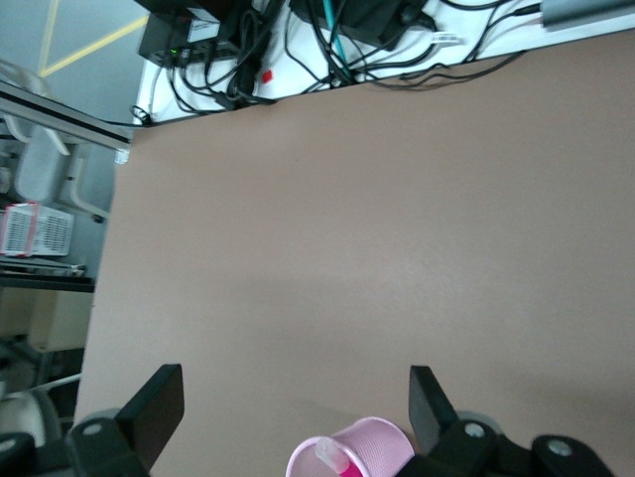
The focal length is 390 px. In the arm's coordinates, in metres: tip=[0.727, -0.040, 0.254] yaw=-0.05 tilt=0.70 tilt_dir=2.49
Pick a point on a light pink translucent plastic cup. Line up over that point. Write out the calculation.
Light pink translucent plastic cup: at (359, 451)
Spot straight below the gripper: (463, 367)
Error right in the image ≈ -0.071 m
Error up in the image ≈ -0.065 m
Image right, in the arm's axes = (cos(yaw), sin(yaw)) = (cos(-0.05), sin(-0.05)) = (0.999, -0.050)
Image up, in the arm's axes = (-sin(yaw), cos(yaw)) = (0.050, 0.999)
Move = error right · image right + error up · image up = -0.071 · (0.999, -0.050) + (-0.065) · (0.050, 0.999) = (-0.074, -0.061) m
Target = tip + move = (0.727, -0.040) + (-0.074, -0.061) = (0.653, -0.101) m
Length of the move = √((-0.074)² + (-0.061)²) = 0.096 m
Lined up before moving (within 0.02 m)? 0.096 ≥ 0.02, so no
